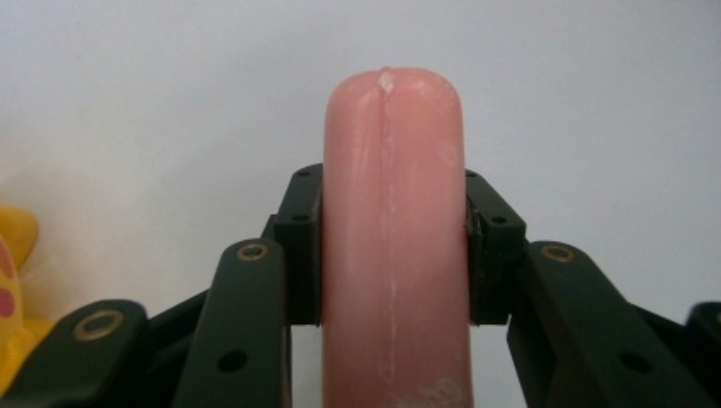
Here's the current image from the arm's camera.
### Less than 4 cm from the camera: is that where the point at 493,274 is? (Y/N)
N

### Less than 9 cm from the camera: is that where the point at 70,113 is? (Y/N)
N

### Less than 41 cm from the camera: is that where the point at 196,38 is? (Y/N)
Y

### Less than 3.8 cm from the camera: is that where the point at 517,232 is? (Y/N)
N

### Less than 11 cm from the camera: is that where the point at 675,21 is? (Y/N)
N

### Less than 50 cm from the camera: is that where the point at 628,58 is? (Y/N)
Y

